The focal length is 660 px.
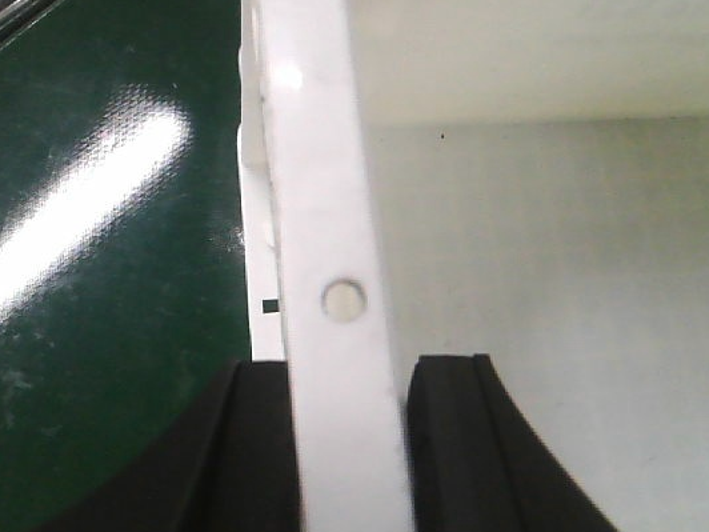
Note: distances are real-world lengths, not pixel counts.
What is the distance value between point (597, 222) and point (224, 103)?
26.2cm

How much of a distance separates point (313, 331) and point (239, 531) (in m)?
0.030

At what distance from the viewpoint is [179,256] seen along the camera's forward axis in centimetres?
41.2

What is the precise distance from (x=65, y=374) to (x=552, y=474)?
355 mm

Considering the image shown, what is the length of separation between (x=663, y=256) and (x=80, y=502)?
0.318 metres

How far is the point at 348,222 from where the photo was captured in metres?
0.104

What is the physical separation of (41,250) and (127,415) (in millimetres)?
115

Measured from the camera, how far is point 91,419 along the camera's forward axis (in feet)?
1.228

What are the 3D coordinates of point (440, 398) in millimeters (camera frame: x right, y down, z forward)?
(12, 18, 93)

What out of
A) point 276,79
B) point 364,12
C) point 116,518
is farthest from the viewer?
point 364,12

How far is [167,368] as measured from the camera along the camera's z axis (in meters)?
0.389

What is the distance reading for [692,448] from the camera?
0.311 m

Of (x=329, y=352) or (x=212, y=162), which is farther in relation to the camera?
(x=212, y=162)

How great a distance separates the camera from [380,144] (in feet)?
1.088

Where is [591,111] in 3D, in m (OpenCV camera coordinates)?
(0.120, -0.078, 0.332)

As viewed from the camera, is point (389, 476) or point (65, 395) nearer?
point (389, 476)

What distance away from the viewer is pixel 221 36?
0.472m

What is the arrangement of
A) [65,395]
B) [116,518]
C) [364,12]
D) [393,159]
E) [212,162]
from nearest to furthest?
[116,518], [364,12], [393,159], [65,395], [212,162]

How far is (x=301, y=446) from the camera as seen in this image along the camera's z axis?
3.54 inches

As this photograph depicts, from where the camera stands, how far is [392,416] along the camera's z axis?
0.310 ft

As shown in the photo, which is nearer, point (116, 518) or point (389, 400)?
point (116, 518)

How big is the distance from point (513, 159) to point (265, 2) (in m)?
0.236

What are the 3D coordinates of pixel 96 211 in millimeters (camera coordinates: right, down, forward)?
(-162, -34, 415)
